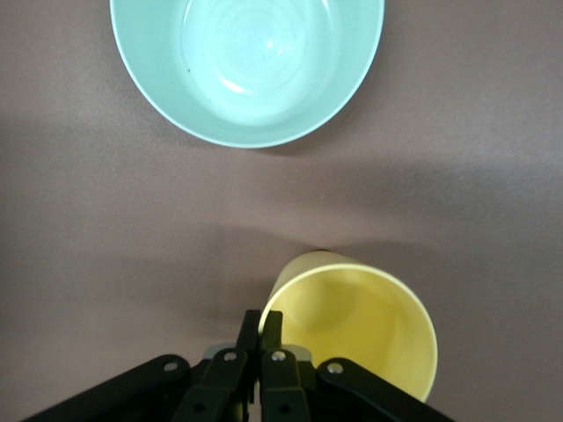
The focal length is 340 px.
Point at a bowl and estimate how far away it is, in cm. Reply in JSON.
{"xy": [244, 74], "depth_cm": 19.4}
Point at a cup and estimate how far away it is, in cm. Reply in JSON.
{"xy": [345, 308], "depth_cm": 21.6}
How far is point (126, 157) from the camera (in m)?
0.205
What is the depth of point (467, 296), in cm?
22.0
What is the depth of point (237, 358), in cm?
11.7
